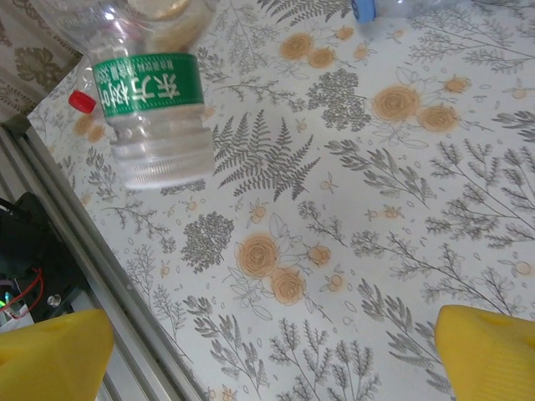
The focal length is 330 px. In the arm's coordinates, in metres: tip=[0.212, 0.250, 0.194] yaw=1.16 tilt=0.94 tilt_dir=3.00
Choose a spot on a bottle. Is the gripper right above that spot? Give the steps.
Bottle: at (136, 42)
Spot straight below the gripper: (356, 344)
Offset right in the image ≈ -0.035 m
Offset up in the image ≈ 0.091 m
Image right, in the arm's axes = (cos(yaw), sin(yaw)) = (cos(1.16), sin(1.16)) = (0.399, 0.917)
Image up, in the arm's axes = (-sin(yaw), cos(yaw)) = (-0.917, 0.399)
Move = offset right × image right + offset up × image up = -0.035 × (0.399, 0.917) + 0.091 × (-0.917, 0.399) = (-0.097, 0.004) m
Goal = tip + move = (0.212, 0.250) + (-0.097, 0.004) = (0.115, 0.254) m
Length of the move = √((-0.097)² + 0.004²) = 0.097 m
Lined up (within 0.02 m)? 0.097 ≥ 0.02, so no
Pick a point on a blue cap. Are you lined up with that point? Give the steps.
Blue cap: at (364, 12)
Spot straight below the gripper: (356, 344)
Offset right in the image ≈ 0.054 m
Offset up in the image ≈ 0.297 m
Image right, in the arm's axes = (cos(yaw), sin(yaw)) = (cos(1.16), sin(1.16)) = (0.399, 0.917)
Image up, in the arm's axes = (-sin(yaw), cos(yaw)) = (-0.917, 0.399)
Move = offset right × image right + offset up × image up = 0.054 × (0.399, 0.917) + 0.297 × (-0.917, 0.399) = (-0.251, 0.168) m
Goal = tip + move = (0.212, 0.250) + (-0.251, 0.168) = (-0.039, 0.418) m
Length of the move = √((-0.251)² + 0.168²) = 0.302 m
Lined up (within 0.02 m)? 0.302 ≥ 0.02, so no
